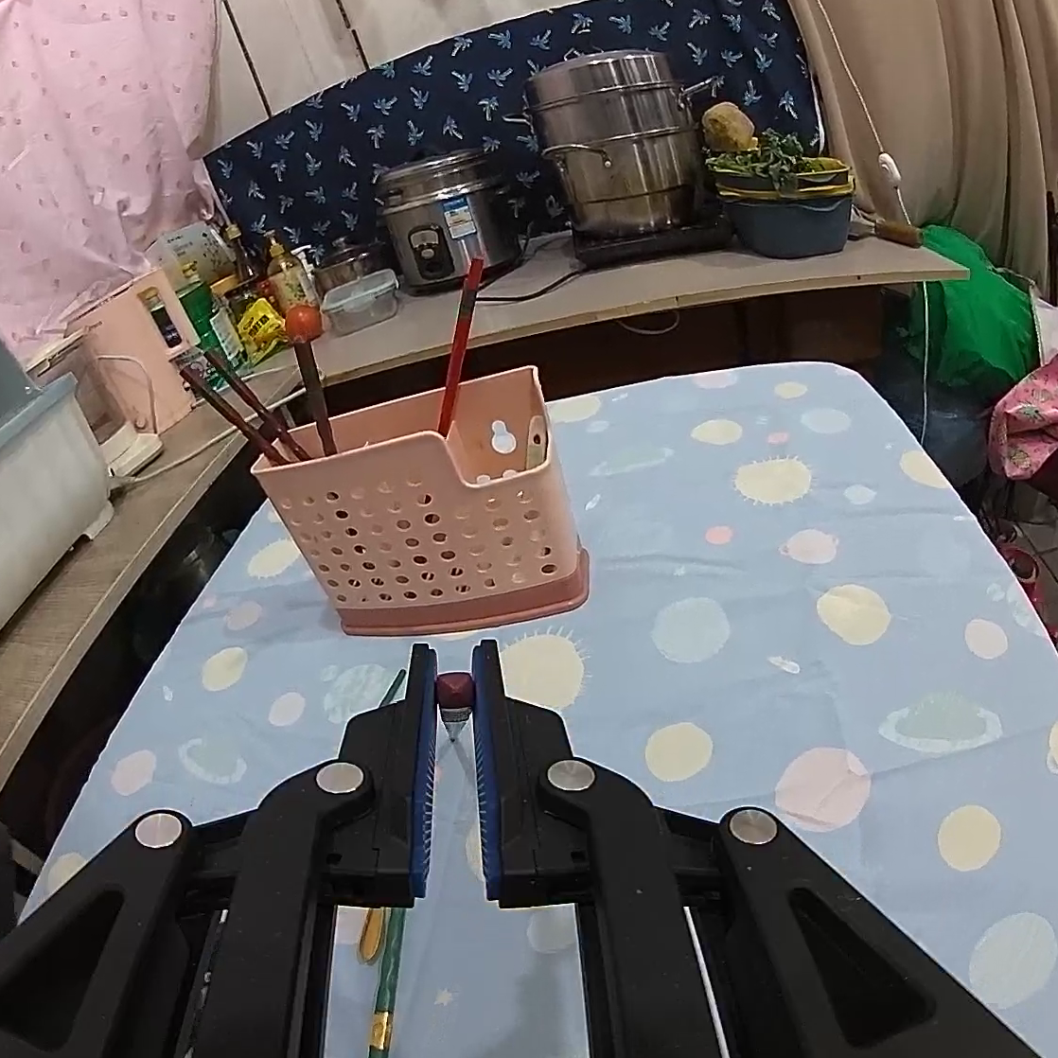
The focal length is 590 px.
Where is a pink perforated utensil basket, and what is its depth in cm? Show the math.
Location: (408, 542)
Opposite edges: (389, 402), (451, 630)
Apparent size = √((451 - 389)² + (630 - 402)²) = 236 px
Real size ≈ 15.9 cm
Depth = focal length × real size / apparent size = 590 × 15.9 / 236 = 39.8 cm
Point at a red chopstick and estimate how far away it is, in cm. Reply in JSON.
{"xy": [477, 264], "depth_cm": 32.4}
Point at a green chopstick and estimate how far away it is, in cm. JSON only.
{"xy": [393, 926], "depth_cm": 23.5}
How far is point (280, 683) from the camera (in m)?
0.409
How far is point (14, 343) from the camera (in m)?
0.720
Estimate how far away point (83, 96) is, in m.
0.800
